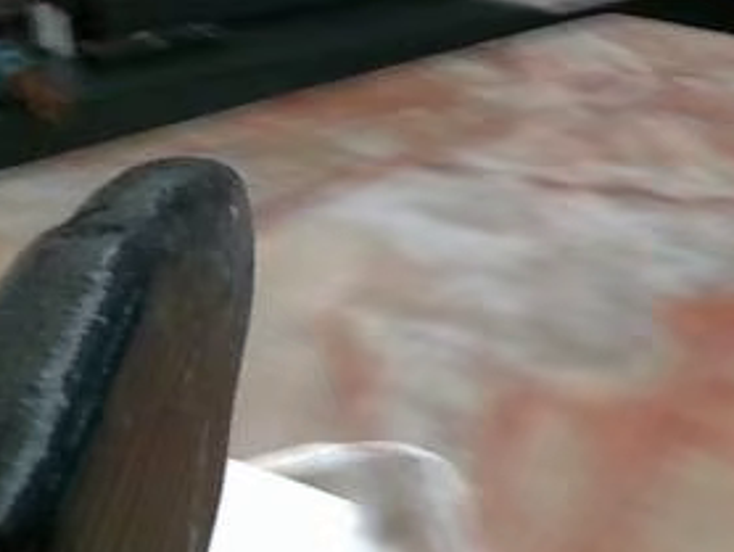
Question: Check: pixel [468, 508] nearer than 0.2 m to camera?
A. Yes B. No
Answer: B. No

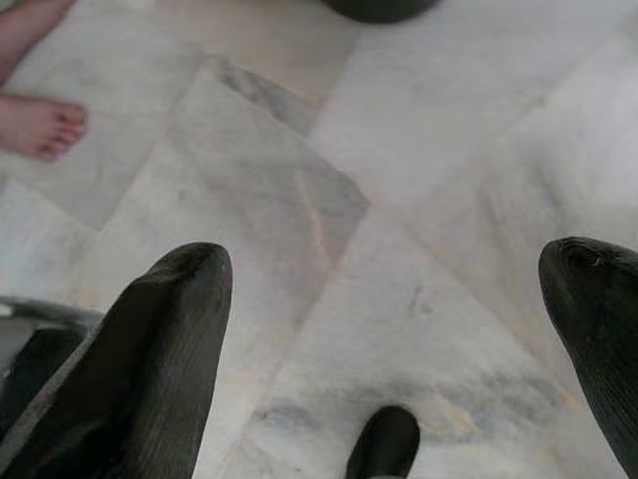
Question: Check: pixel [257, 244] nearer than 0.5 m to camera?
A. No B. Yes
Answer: A. No

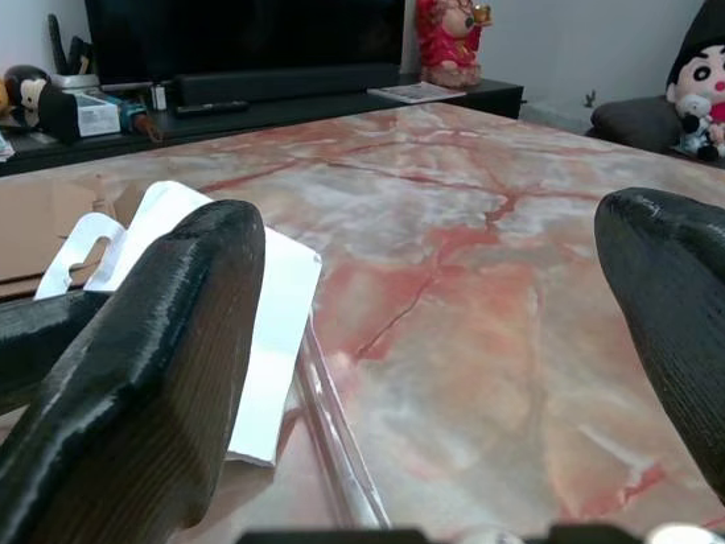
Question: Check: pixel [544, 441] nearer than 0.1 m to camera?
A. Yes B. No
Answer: B. No

